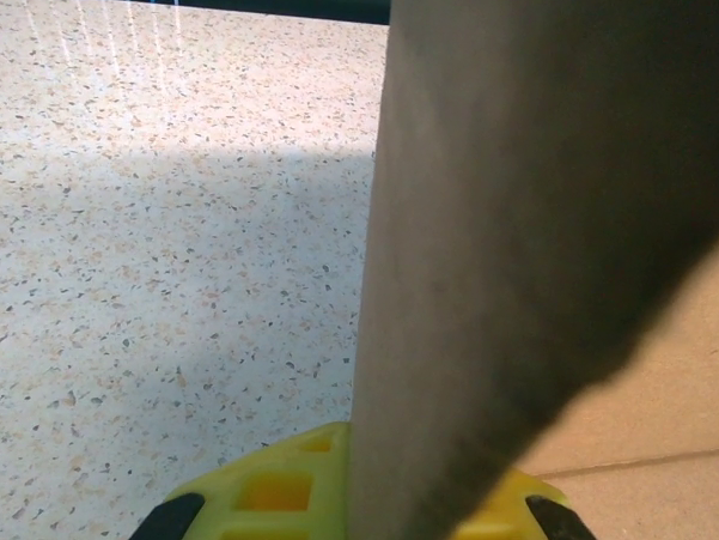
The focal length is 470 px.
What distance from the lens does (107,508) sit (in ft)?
0.521

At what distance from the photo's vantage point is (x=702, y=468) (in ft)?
0.477

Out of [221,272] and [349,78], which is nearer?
[221,272]

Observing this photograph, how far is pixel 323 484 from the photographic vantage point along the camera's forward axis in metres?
0.066

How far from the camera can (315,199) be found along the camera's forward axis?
0.889 ft

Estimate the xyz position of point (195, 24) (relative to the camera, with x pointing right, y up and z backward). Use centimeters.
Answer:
(-12.6, 18.9, -35.6)

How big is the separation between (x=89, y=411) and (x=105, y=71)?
22.9 cm

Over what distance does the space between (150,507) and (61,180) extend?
0.563 ft

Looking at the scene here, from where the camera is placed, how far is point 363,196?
28.1cm

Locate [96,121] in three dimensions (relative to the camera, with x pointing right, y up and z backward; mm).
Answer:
(-154, 87, -270)

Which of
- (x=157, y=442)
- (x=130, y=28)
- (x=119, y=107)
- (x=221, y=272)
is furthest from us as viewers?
(x=130, y=28)

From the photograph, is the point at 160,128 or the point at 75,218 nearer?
the point at 75,218

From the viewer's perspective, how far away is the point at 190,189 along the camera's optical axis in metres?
0.254

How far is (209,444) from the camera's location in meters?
0.179

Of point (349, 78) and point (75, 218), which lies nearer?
point (75, 218)

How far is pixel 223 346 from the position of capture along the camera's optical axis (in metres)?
0.204

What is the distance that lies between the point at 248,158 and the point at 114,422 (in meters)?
0.164

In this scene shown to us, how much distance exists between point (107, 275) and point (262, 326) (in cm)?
7.5

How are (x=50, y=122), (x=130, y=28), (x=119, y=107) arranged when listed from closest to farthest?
(x=50, y=122), (x=119, y=107), (x=130, y=28)

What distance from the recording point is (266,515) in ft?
0.189

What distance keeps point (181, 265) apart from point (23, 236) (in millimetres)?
73

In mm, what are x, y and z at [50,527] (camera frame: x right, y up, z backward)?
(-103, -86, -152)
